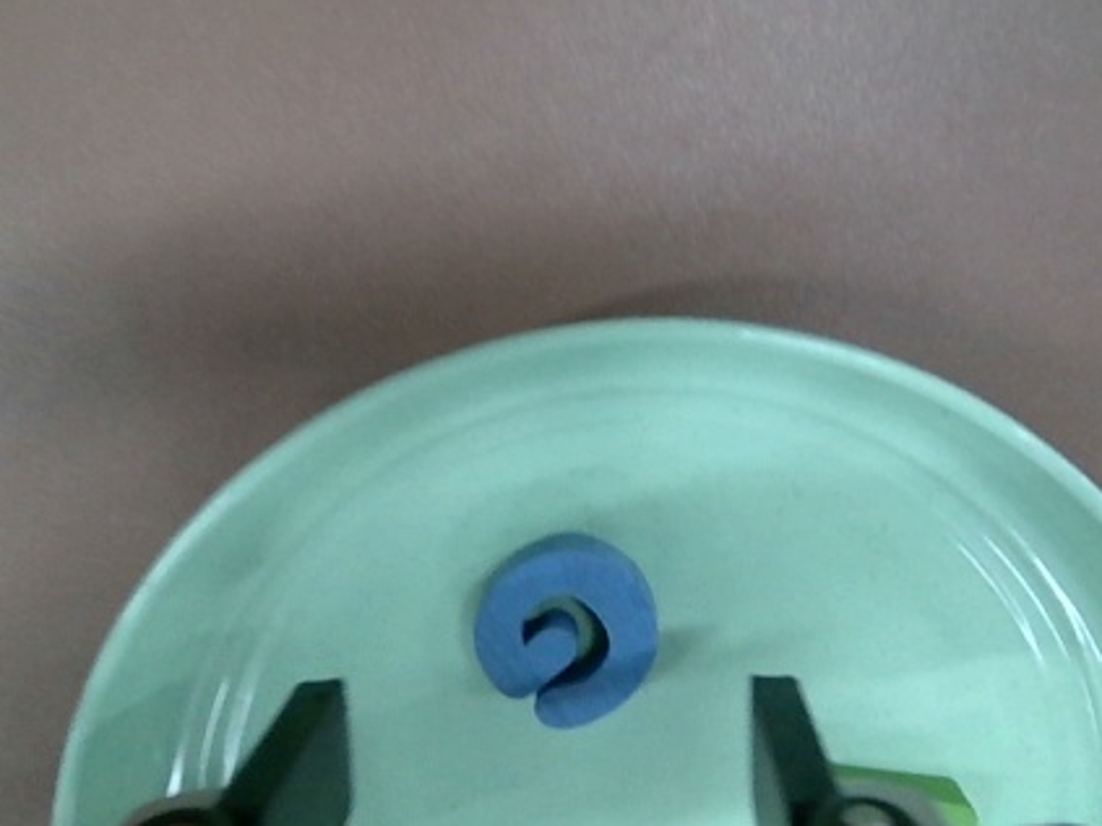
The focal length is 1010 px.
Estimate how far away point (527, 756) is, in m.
0.186
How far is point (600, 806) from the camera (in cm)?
18.8
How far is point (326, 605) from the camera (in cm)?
17.9
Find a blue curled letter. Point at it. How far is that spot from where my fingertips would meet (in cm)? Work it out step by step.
Where the fingertips would meet: at (546, 720), depth ≈ 16.4 cm
Blue curled letter: at (564, 629), depth ≈ 17.5 cm
Forward = object depth - fingertip depth = 17.5 - 16.4 = 1.1 cm
Right of the fingertips ≈ 0.2 cm
Down from the fingertips ≈ -1.2 cm
Straight-line distance = sqrt(forward^2 + right^2 + down^2) = sqrt(1.1^2 + 0.2^2 + (-1.2)^2) = 1.6 cm
